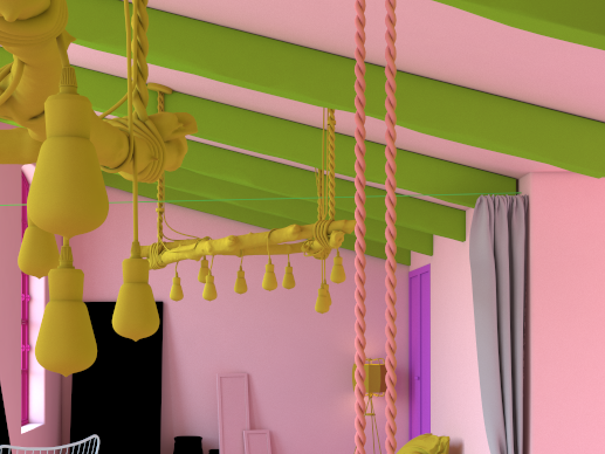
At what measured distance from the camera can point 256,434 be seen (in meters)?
13.1

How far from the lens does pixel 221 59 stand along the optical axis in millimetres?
5794

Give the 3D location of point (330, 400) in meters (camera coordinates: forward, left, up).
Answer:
(13.27, -0.36, -2.23)

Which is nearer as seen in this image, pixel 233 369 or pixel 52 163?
pixel 52 163

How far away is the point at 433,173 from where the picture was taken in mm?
7830

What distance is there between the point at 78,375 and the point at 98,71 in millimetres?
6137

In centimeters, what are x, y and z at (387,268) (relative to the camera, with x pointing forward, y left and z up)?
(130, -10, -5)

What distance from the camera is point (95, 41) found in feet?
19.0

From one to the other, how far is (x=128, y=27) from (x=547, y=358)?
5.71 m

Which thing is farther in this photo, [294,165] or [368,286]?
[368,286]

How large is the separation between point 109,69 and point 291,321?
631 centimetres

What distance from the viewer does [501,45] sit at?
197 inches

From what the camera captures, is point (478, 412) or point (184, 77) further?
point (478, 412)

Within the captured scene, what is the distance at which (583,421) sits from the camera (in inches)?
290

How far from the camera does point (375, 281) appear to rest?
44.1 feet

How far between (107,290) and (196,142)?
163 inches

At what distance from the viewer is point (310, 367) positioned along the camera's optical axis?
1331 centimetres

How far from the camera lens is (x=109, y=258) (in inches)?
525

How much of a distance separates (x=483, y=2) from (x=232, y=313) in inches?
388

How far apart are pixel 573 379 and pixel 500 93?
8.33 feet

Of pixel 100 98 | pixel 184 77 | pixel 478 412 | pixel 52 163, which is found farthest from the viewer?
pixel 478 412

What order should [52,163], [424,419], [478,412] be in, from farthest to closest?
[424,419], [478,412], [52,163]

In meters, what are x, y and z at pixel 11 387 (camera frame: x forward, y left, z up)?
(10.44, 3.01, -1.65)
